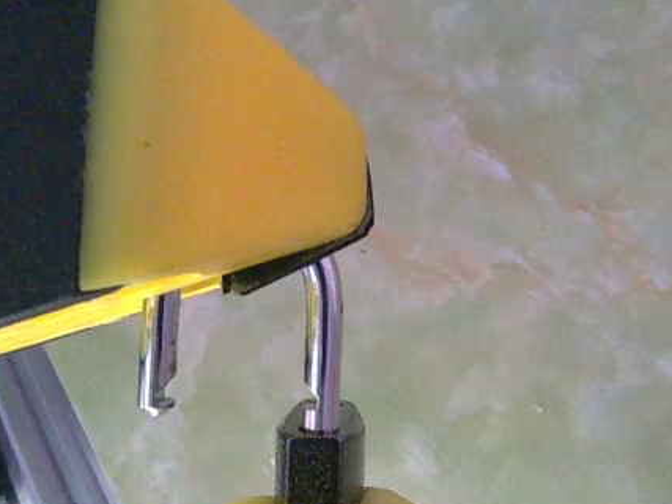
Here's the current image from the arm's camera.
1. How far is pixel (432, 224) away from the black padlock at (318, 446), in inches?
5.6
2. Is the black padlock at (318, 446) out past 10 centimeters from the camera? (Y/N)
N.
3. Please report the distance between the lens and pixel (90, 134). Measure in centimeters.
5.5
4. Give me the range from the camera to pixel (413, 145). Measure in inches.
8.8
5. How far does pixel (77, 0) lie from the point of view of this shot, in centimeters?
5.6
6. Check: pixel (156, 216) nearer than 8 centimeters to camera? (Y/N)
Y.
